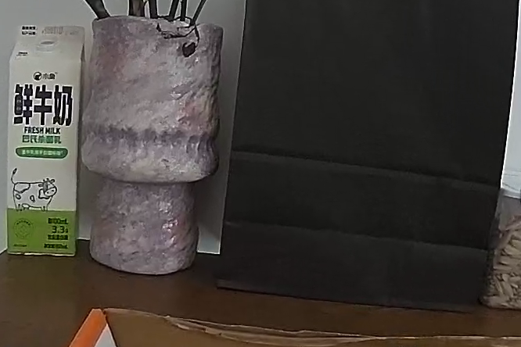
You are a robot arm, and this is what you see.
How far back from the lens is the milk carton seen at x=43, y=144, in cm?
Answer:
55.4 cm.
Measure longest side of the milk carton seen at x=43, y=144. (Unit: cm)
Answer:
22.8 cm.
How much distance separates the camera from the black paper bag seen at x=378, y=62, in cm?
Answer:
48.7 cm.
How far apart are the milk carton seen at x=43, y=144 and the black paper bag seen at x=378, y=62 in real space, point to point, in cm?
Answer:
32.3 cm.
